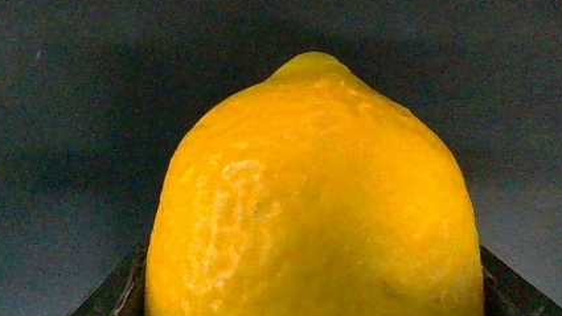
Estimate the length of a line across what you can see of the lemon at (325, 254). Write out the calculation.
Real size ≈ 5.3 cm
Edges: (148, 254), (479, 254)
Size in the image = 479 − 148 = 331 px
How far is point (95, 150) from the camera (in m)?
0.15
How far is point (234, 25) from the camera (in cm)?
15.0
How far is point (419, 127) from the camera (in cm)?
8.9
